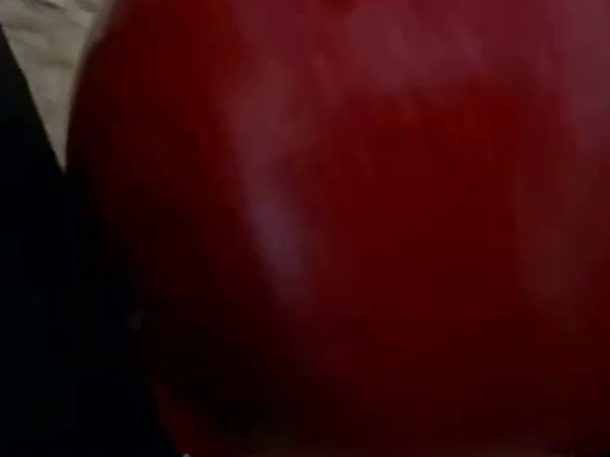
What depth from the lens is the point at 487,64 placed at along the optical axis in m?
0.050

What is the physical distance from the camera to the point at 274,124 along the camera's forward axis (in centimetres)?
5.4

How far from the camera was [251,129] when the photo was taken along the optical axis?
5.4 cm

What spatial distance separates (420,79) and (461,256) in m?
0.017

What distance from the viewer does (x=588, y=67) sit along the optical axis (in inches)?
1.98

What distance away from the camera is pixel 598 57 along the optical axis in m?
0.050

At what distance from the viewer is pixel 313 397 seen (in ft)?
0.203

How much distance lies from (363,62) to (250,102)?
1.2 cm

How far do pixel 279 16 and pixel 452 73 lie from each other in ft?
0.056

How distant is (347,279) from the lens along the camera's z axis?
0.184ft

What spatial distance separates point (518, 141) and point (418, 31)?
0.045ft

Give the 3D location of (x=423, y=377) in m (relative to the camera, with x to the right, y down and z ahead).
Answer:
(0.013, 0.016, 0.059)

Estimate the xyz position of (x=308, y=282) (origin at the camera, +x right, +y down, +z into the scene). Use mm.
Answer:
(0, 5, 57)

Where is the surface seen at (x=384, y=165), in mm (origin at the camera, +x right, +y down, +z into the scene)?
(8, -6, 53)

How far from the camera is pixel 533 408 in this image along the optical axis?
0.200 ft

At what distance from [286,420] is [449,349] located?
0.021 m

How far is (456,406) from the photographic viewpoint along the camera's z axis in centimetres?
6.0
